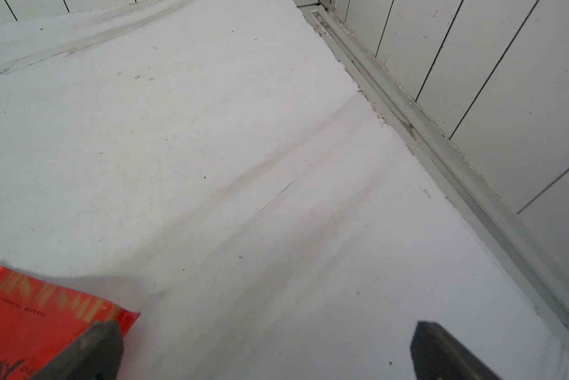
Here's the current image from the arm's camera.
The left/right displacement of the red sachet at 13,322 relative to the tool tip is 127 millimetres left.
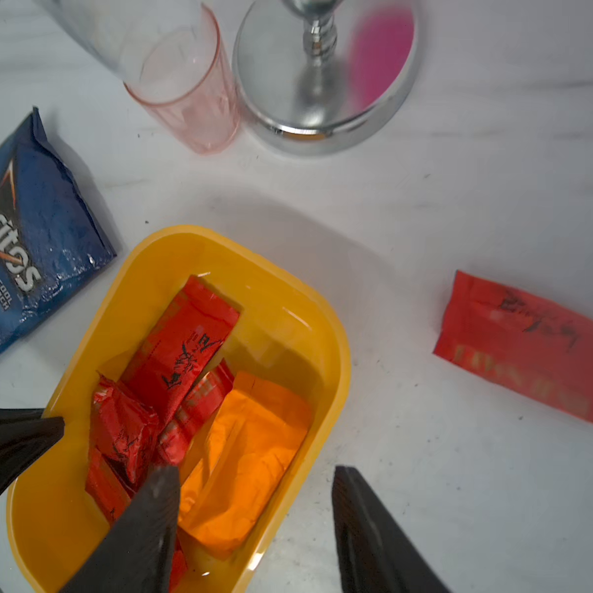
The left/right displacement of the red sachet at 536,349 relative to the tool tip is 170 millimetres right.
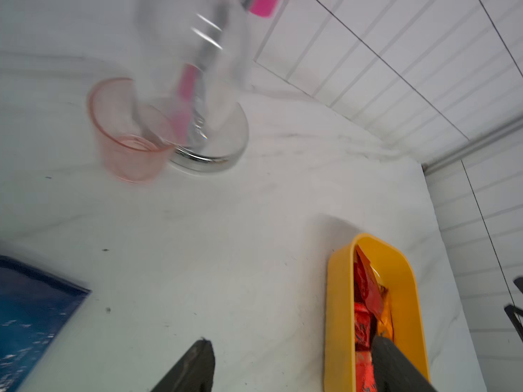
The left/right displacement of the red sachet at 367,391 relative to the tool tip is 122 millimetres right.
